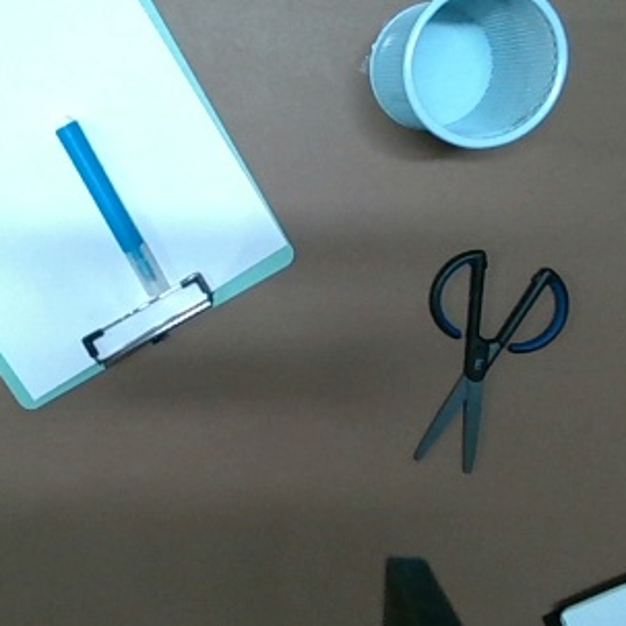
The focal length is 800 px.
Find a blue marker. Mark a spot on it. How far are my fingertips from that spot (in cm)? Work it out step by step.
Where the fingertips would meet: at (156, 577), depth: about 16.4 cm
Blue marker: at (73, 139), depth: about 51.9 cm
Forward = object depth - fingertip depth = 51.9 - 16.4 = 35.5 cm
Right of the fingertips: about -7.8 cm
Down from the fingertips: about -15.5 cm
Distance = sqrt(forward^2 + right^2 + down^2) = sqrt(35.5^2 + (-7.8)^2 + (-15.5)^2) = 39.5 cm
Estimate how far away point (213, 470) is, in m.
0.586
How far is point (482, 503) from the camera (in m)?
0.595
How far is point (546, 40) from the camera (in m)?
0.441
